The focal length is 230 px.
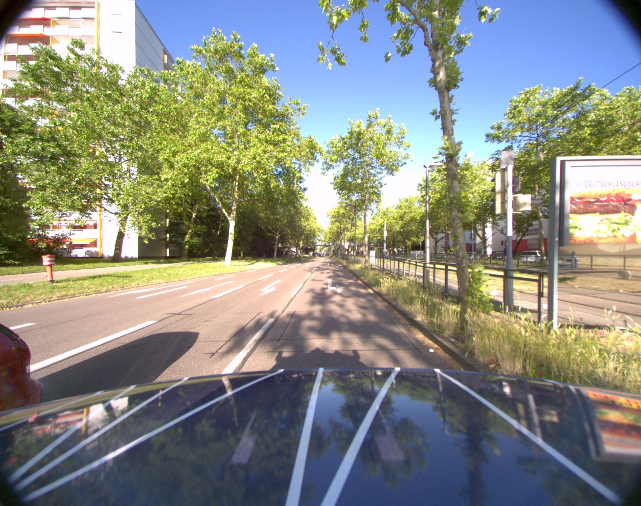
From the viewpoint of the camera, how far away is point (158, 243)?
1566 inches

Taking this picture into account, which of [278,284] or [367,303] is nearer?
[367,303]

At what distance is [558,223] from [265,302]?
7533 mm

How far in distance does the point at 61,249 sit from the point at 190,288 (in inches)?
644

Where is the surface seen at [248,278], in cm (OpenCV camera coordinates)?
(-524, 164, 1614)

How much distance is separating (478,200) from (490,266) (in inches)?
707

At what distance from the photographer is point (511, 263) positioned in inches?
215

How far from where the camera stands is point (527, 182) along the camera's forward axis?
66.7ft

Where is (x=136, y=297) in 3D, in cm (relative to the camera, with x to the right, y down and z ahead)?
(-786, 178, 956)

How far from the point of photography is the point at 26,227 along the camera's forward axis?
14611mm

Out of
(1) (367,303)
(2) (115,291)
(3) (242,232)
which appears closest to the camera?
(1) (367,303)

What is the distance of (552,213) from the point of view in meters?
3.25

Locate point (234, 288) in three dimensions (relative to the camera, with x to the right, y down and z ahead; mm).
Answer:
(-4485, 1684, 11603)

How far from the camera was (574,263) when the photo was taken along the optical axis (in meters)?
3.17

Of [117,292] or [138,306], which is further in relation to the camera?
[117,292]

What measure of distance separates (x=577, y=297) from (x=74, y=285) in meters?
16.6

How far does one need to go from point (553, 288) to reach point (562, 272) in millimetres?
251

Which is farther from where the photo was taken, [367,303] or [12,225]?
[12,225]

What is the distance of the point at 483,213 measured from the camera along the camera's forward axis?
27350 mm

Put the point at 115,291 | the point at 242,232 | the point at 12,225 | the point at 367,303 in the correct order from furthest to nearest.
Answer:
the point at 242,232 > the point at 12,225 > the point at 115,291 > the point at 367,303

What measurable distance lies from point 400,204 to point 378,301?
37.5 meters

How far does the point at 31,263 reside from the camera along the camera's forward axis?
14.9 meters

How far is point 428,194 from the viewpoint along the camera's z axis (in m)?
7.89
